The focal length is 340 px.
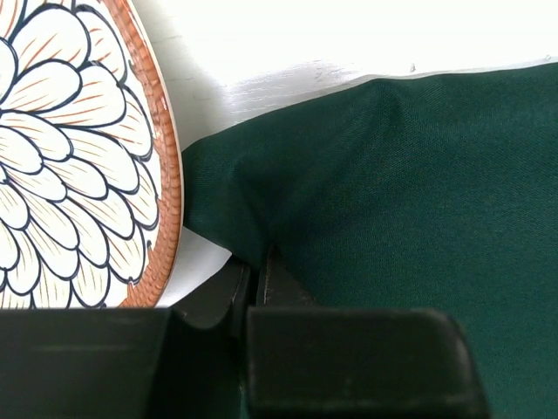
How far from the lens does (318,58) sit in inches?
4.58

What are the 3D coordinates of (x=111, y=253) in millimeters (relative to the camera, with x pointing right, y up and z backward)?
(-68, -17, -144)

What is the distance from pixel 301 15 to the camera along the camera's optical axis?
0.111 m

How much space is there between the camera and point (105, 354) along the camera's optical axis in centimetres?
3.1

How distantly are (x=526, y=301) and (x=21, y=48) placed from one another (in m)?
0.214

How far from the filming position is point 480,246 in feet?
0.438

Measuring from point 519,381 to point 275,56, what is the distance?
0.582 ft

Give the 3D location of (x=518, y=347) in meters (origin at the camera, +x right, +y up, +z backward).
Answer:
(0.108, -0.059, -0.149)

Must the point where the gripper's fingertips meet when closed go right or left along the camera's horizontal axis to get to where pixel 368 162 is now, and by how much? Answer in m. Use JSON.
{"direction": "right", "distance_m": 0.040}

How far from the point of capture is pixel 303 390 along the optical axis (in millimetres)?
29

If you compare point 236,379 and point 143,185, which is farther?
point 143,185

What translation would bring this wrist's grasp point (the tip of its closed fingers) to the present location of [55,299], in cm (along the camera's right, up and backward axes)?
(-9.6, -2.4, -0.9)

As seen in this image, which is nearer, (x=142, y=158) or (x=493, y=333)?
(x=142, y=158)

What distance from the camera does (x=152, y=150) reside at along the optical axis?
0.112 metres

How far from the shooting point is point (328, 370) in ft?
0.098

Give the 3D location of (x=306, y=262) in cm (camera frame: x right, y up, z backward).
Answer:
(1.4, -2.0, -14.0)

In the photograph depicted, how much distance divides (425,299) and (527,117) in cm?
7.8

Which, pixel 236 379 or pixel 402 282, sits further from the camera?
pixel 402 282

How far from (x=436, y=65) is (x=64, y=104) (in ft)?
0.430

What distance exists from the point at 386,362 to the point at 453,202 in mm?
115

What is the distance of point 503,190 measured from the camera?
124 millimetres

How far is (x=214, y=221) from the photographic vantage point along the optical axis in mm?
121

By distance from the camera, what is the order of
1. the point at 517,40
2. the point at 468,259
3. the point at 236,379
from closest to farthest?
the point at 236,379
the point at 517,40
the point at 468,259

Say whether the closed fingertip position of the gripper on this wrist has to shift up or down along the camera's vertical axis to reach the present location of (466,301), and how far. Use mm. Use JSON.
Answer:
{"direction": "down", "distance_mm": 21}

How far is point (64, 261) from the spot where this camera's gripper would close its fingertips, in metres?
0.089

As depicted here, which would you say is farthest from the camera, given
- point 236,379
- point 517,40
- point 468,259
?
point 468,259

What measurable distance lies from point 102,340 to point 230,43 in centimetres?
11.0
